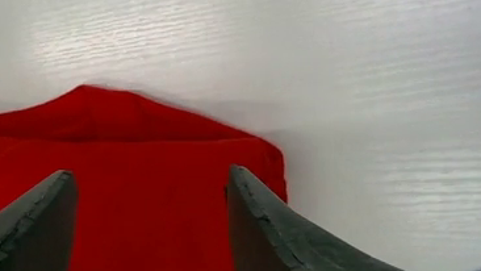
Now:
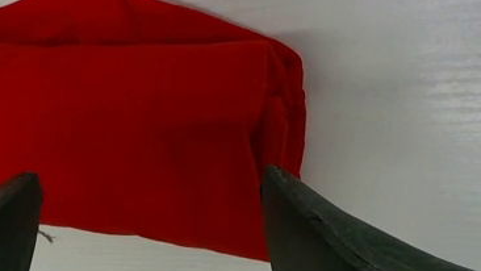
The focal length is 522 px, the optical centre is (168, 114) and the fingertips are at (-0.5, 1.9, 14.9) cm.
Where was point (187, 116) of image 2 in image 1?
[197, 199]
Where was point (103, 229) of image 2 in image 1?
out of view
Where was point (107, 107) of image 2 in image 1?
[131, 193]
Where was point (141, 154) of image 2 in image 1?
[158, 233]
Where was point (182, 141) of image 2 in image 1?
[192, 221]
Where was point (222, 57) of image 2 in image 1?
[224, 151]
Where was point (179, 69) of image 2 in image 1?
[190, 161]
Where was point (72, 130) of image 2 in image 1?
[100, 213]
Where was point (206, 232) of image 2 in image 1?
out of view
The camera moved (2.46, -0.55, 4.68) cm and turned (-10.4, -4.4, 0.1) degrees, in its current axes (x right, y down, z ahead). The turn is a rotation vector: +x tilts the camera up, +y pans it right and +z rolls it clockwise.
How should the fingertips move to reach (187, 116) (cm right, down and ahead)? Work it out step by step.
Match in image 1: (197, 199)
Lens distortion: small
With the camera's turn undone = (197, 199) rotated by (10.4, 4.4, -0.1) degrees = (237, 104)
Shift in x = 237 - 187 = 50 px
Pixels from centre = 237 - 168 = 69 px
Depth = (focal length * move right - pixels from centre * move ahead) / shift = (522 * 2.46 - 69 * 4.68) / 50 = (1284.12 - 322.92) / 50 = 961.2 / 50 = 19.2 cm
Right of the camera = (x - centre x) * depth / focal length = (187 - 168) * 19.2 / 522 = 0.7 cm
Down from the camera = (y - centre y) * depth / focal length = (116 - 114) * 19.2 / 522 = 0.1 cm
Offset = (right, down, depth) - fingertips = (0.7, 0.1, 19.2) - (-0.5, 1.9, 14.9) = (1.2, -1.8, 4.3) cm
Between the fingers? no
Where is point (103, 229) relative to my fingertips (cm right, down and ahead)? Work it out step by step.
Match in image 1: out of view, so can't triangulate
Depth ~ 22.6 cm
Right of the camera = (x - centre x) * depth / focal length = (103 - 168) * 22.6 / 522 = -2.8 cm
Down from the camera = (y - centre y) * depth / focal length = (229 - 114) * 22.6 / 522 = 5.0 cm
Offset = (right, down, depth) - fingertips = (-2.8, 5.0, 22.6) - (-0.5, 1.9, 14.9) = (-2.3, 3.1, 7.7) cm
Between the fingers? no
